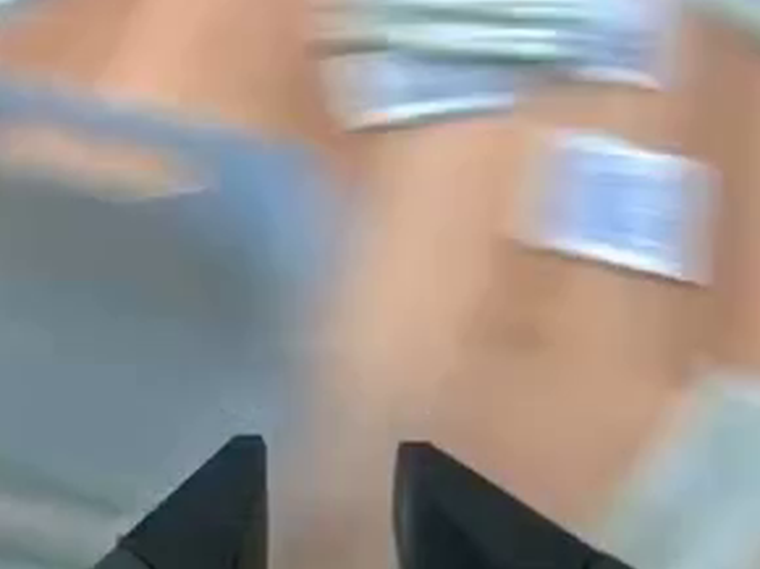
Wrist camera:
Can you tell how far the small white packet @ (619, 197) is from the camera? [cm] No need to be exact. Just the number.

29

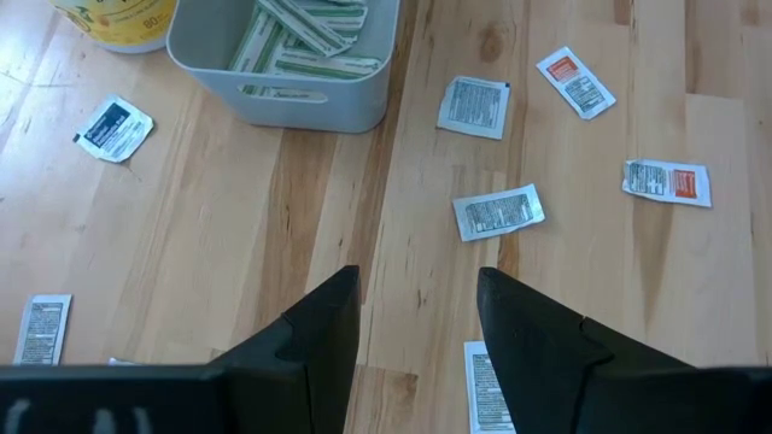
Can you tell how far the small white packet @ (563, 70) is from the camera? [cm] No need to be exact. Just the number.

31

